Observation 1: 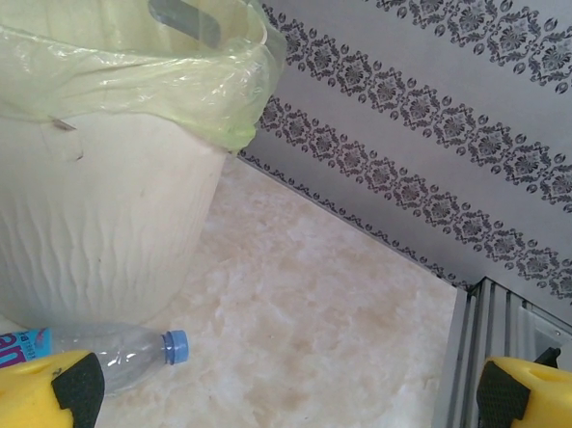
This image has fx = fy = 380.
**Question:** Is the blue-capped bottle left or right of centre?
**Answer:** Left

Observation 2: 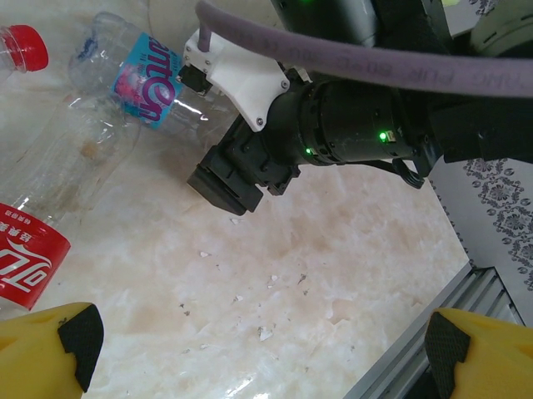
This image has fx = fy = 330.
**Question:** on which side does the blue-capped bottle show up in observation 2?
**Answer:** Left

